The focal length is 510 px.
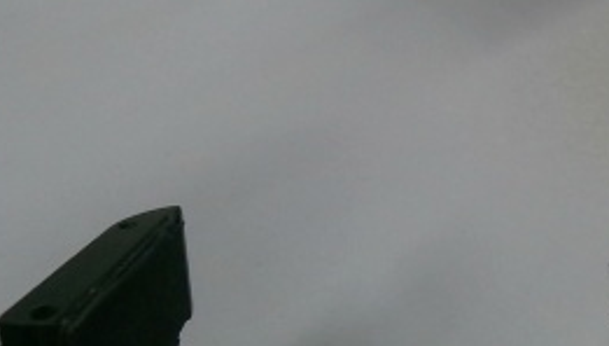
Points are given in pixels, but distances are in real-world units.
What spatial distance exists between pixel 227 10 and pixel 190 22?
1.9 centimetres

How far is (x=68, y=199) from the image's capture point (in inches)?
7.02

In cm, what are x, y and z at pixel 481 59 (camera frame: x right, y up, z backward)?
(8.1, 5.2, -22.7)

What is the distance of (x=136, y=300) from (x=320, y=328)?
0.078 metres

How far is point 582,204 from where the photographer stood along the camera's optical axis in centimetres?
17.2

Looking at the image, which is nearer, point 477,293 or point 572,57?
point 477,293

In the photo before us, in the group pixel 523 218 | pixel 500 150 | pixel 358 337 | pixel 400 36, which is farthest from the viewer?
pixel 400 36

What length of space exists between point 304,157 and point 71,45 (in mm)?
121

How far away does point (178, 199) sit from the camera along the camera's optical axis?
177 mm

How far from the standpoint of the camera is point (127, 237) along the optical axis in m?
0.085

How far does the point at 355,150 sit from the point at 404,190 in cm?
2.5

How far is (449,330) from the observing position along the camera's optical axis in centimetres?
14.4

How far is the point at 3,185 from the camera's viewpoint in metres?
0.183

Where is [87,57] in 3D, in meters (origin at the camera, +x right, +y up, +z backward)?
(-0.092, 0.049, -0.228)

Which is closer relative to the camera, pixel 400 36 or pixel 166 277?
pixel 166 277

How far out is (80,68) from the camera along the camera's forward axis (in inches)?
8.78

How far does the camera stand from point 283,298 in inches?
6.00

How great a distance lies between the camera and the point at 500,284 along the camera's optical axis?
15.3 centimetres

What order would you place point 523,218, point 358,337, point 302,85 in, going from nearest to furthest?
point 358,337
point 523,218
point 302,85

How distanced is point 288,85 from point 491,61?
3.66 inches

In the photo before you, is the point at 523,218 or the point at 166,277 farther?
the point at 523,218

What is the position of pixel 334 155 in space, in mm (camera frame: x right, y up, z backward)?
(12, 6, -190)

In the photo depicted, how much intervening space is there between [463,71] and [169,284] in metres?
0.174
